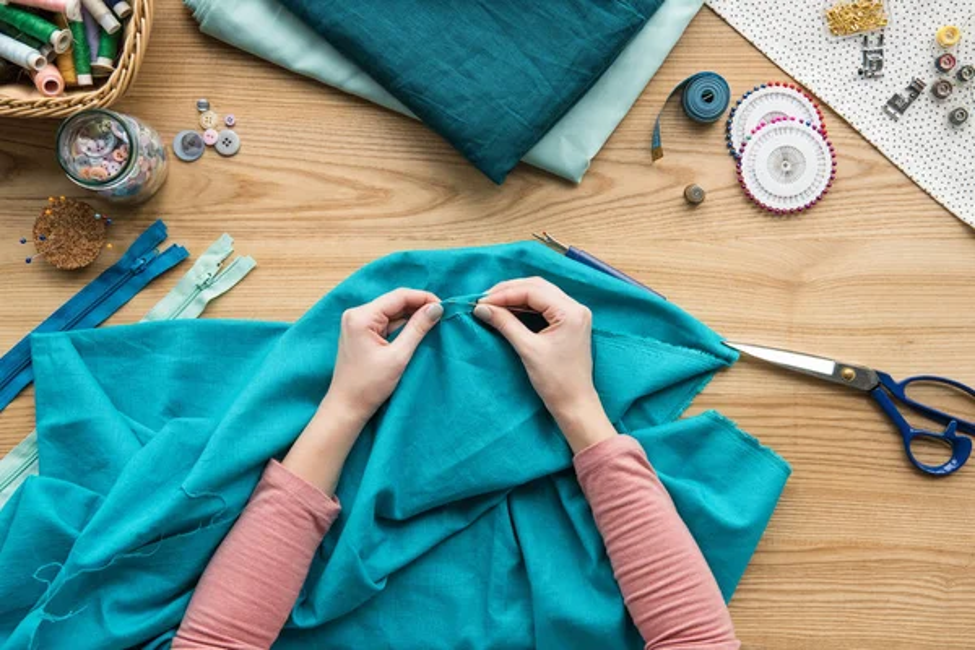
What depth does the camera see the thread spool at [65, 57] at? 98.2 cm
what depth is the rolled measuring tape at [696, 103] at 102.2 cm
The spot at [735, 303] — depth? 103.6 cm
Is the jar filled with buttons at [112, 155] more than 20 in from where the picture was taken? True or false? True
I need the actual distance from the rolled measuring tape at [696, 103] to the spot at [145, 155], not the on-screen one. 46.0 cm
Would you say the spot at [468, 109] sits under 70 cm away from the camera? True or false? False
